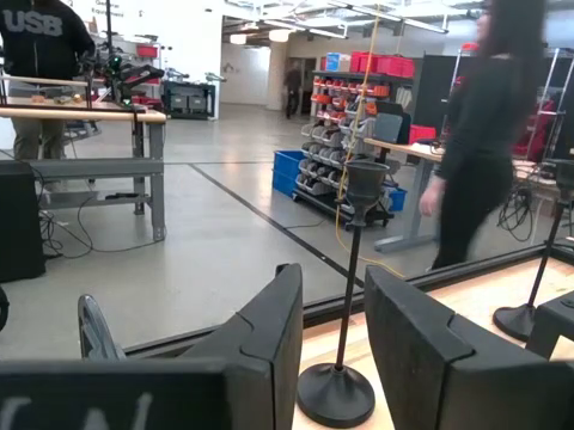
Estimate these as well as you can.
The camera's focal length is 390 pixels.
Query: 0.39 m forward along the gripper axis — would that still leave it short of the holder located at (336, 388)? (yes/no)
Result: no
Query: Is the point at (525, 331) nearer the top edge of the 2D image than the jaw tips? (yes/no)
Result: No.
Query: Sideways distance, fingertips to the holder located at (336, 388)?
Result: It's 0.020 m right.
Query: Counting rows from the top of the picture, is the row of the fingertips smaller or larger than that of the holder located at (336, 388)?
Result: The row number is smaller for the fingertips.
